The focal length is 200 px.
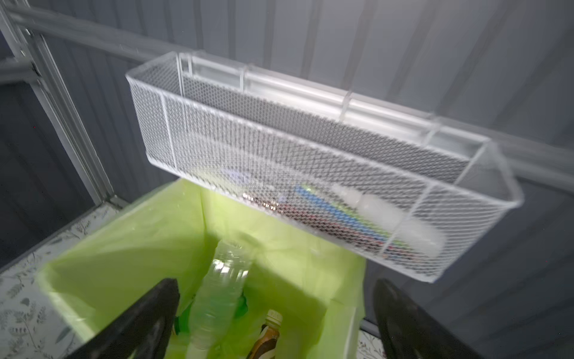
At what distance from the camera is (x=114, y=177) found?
2.096 ft

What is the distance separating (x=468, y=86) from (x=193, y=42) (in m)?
0.36

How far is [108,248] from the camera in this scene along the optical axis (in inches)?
9.45

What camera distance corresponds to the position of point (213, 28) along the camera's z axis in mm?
284

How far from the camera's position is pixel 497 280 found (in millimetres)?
317

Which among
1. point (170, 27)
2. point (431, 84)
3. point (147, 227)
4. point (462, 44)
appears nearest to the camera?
point (462, 44)

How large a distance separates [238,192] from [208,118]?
0.292 feet

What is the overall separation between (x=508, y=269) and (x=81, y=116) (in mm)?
934

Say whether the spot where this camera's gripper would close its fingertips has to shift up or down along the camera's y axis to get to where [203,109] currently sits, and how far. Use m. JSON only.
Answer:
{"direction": "up", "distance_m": 0.111}

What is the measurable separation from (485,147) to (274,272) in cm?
33.2

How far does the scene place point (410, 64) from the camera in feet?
0.73

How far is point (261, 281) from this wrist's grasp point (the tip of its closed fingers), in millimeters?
341

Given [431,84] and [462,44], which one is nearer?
[462,44]

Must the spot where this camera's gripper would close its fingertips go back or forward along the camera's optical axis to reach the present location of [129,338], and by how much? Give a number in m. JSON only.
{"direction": "back", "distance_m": 0.029}

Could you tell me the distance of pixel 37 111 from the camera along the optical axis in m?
0.48

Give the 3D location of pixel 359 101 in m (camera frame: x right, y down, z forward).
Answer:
(0.100, -0.082, 0.243)

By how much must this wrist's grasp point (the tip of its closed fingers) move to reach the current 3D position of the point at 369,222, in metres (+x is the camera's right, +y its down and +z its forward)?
(0.110, 0.002, 0.141)

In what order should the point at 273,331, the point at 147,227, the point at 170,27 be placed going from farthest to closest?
1. the point at 273,331
2. the point at 170,27
3. the point at 147,227

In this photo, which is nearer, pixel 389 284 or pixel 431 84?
pixel 389 284

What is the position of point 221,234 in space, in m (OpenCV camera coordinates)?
(-0.103, 0.105, 0.379)

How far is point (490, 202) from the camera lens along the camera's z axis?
0.15 metres

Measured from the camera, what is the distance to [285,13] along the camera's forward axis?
24.1 cm

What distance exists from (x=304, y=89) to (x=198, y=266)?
1.276ft

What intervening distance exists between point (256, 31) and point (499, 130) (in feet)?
1.00

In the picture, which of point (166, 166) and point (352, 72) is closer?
point (352, 72)

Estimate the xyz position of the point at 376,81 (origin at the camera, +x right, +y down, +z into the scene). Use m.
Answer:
(0.121, -0.105, 0.242)

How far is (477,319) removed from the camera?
1.222 feet
